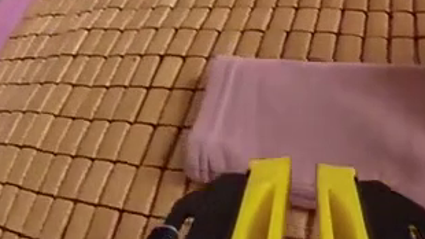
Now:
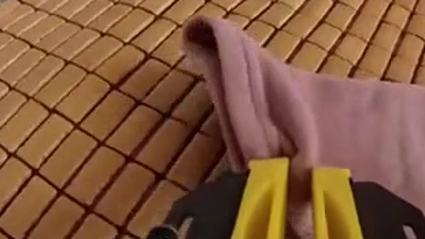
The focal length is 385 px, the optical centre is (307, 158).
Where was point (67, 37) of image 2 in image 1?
[22, 95]
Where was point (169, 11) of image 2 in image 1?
[82, 48]
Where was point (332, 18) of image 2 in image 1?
[200, 1]
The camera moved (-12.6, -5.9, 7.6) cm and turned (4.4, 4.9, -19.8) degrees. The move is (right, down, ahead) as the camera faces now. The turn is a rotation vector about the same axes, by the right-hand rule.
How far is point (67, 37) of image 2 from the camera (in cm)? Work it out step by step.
Same point in image 1: (22, 95)
Lens distortion: too large to triangulate
Depth ≈ 29.0 cm
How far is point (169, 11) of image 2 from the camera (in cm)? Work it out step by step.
Same point in image 1: (82, 48)
Lens distortion: too large to triangulate
Depth ≈ 32.8 cm
